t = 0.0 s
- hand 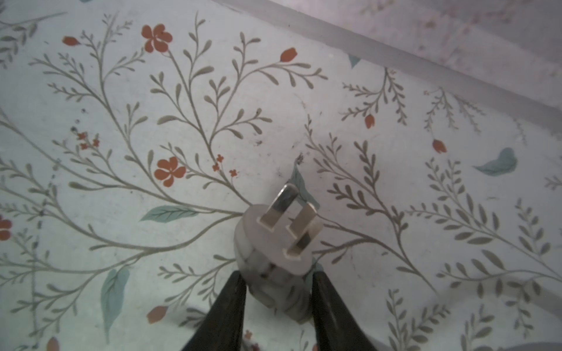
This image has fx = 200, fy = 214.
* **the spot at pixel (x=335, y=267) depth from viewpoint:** 10.7 cm
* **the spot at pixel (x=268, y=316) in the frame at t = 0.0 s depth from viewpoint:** 10.3 cm
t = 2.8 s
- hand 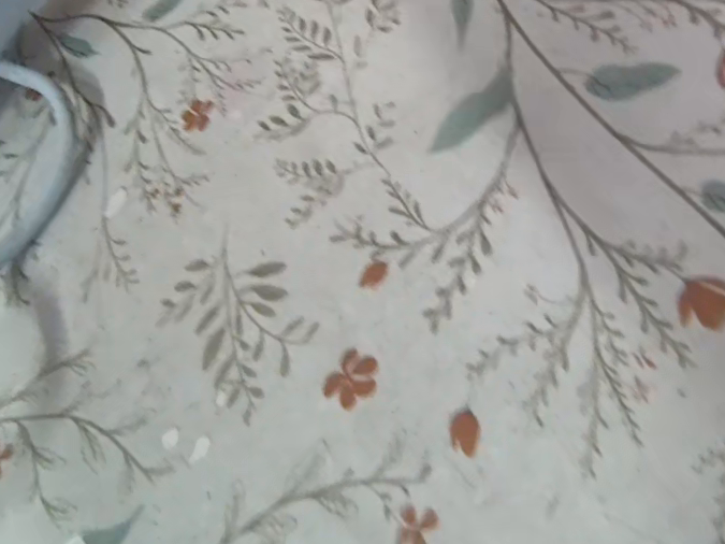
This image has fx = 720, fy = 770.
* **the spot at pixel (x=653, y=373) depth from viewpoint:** 18.6 cm
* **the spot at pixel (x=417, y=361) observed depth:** 21.8 cm
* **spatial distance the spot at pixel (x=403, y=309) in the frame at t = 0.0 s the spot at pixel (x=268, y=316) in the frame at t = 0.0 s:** 7.3 cm
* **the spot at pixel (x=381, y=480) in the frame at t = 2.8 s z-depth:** 20.9 cm
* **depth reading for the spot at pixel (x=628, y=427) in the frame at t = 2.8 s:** 18.4 cm
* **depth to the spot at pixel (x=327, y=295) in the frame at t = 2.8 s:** 24.0 cm
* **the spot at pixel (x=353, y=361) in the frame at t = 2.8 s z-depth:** 22.7 cm
